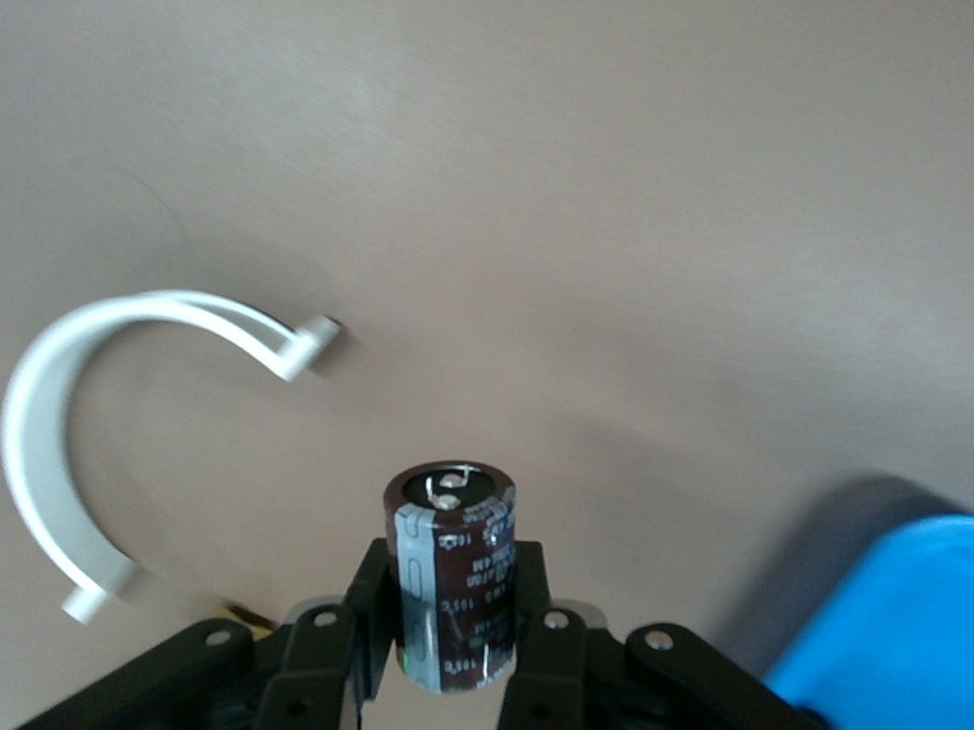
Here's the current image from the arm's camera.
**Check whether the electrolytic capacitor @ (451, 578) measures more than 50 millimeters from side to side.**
No

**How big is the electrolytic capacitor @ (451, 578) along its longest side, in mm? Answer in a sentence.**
Lengthwise, the electrolytic capacitor @ (451, 578) comes in at around 52 millimeters.

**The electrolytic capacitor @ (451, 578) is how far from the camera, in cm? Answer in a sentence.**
The electrolytic capacitor @ (451, 578) has a depth from the camera of 12.5 centimeters.

